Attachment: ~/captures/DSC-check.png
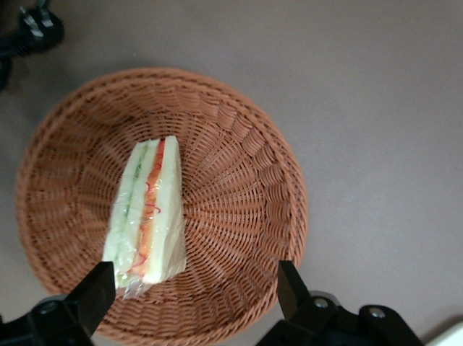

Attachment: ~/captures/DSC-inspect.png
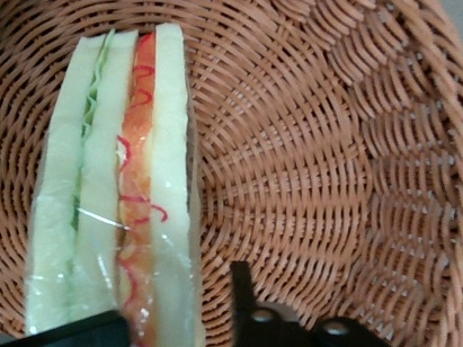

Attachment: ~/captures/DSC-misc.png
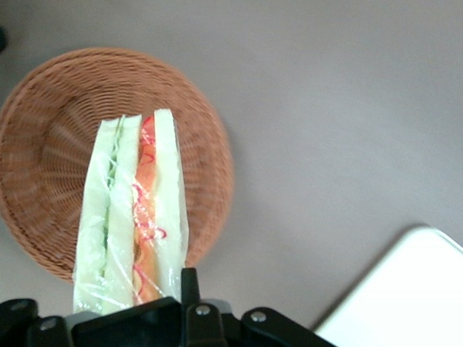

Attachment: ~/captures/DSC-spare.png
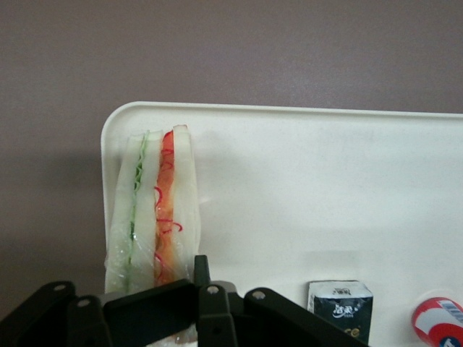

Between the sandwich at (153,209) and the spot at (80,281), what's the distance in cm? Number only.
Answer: 16.1
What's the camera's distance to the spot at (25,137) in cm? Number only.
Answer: 24.0
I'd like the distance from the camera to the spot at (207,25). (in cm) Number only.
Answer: 23.2
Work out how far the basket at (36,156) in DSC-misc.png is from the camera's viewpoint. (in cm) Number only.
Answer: 43.4
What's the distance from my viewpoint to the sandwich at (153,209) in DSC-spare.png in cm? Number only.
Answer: 16.1
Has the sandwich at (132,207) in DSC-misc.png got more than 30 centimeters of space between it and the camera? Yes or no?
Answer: No.
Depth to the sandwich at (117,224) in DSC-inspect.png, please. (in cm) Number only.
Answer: 15.1
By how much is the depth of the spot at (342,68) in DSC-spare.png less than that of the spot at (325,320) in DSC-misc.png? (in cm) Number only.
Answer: 22.4
